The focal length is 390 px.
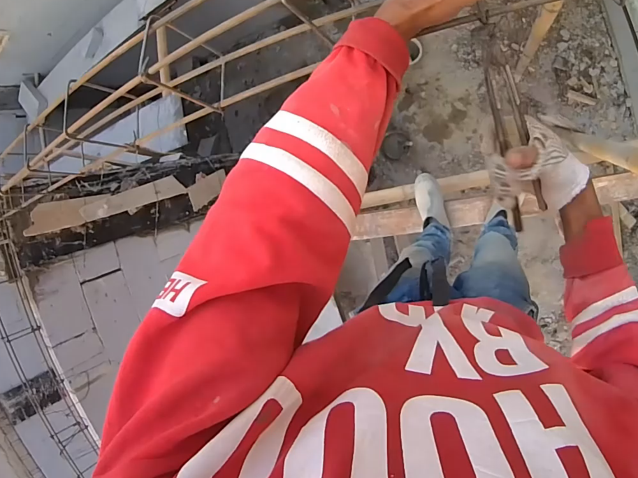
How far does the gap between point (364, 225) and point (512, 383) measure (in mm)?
1318

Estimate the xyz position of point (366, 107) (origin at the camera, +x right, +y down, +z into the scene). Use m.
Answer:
(0.038, -0.107, 0.306)

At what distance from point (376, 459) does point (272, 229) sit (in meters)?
0.173

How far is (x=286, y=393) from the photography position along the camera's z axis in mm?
262

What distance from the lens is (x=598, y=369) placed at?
1.099 feet

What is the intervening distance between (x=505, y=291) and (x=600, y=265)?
0.660ft

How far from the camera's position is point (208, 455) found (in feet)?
0.653

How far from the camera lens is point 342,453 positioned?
216mm

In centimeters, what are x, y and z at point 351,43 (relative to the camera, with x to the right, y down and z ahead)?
(2.4, -16.4, 29.9)

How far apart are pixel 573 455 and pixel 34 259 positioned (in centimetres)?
145.0

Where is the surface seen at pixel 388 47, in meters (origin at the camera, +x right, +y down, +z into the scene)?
(0.055, -0.159, 0.295)

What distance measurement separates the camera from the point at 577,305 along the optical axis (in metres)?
0.401

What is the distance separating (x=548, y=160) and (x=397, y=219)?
3.731 ft

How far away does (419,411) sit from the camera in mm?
264

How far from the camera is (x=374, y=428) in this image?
239 mm

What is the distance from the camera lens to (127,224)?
1.440m

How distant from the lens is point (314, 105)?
30.0 centimetres
